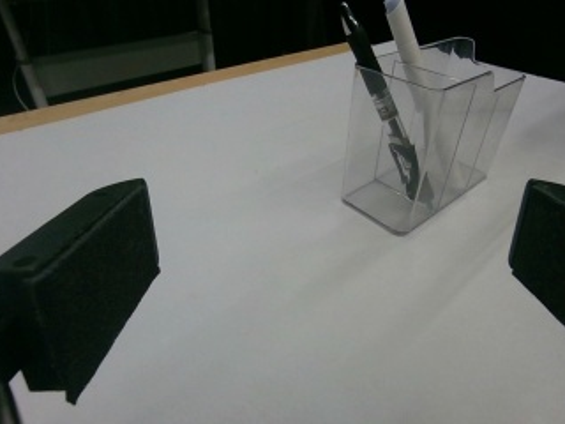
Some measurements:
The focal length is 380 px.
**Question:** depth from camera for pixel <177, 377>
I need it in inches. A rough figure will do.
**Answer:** Approximately 7 inches

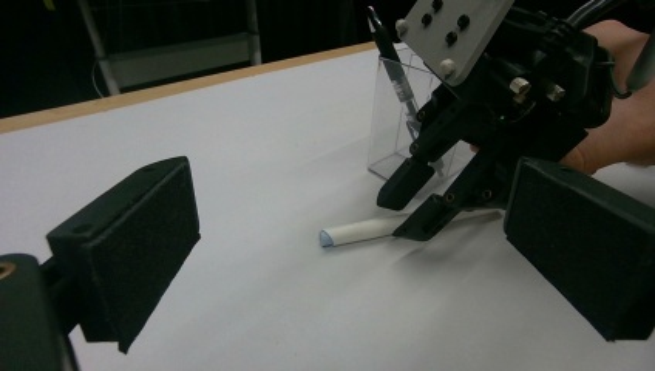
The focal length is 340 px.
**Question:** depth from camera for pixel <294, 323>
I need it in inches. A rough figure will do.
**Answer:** Approximately 7 inches

